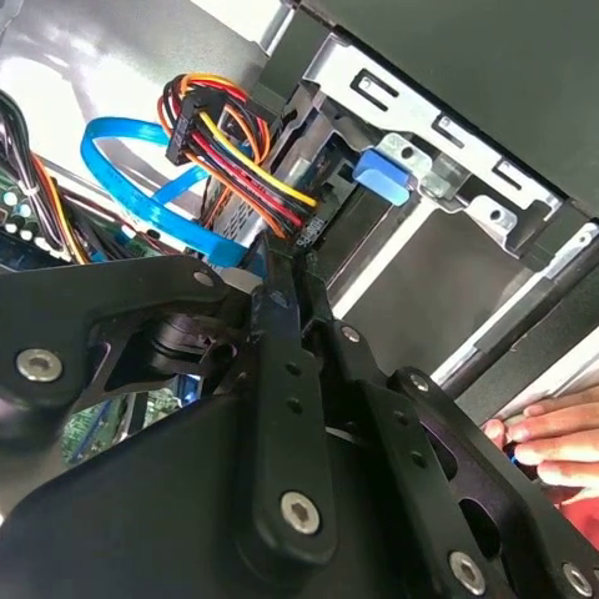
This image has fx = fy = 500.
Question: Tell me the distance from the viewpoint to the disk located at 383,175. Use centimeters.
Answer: 14.0 cm

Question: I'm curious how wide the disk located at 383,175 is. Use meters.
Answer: 0.010 m

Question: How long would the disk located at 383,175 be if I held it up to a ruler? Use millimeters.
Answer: 17 mm

